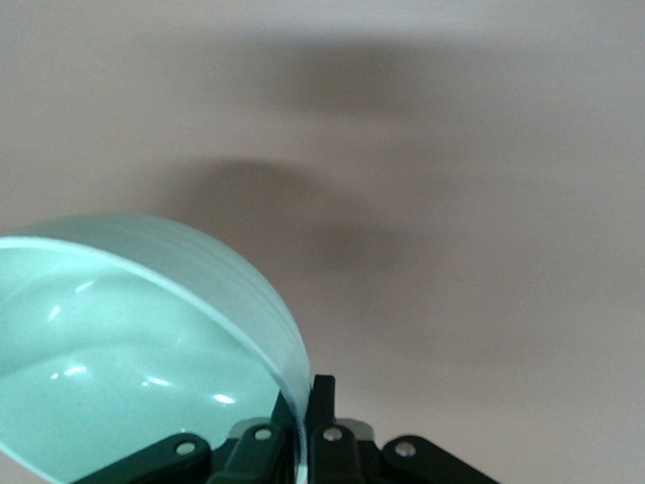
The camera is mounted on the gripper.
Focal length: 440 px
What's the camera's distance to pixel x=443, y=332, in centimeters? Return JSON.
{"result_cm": 28.9}

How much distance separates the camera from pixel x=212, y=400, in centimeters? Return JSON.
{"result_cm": 18.8}

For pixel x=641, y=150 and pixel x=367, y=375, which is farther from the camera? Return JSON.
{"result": "pixel x=367, y=375"}

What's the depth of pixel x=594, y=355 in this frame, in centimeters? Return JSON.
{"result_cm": 28.7}

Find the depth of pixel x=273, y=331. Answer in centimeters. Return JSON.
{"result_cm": 13.0}

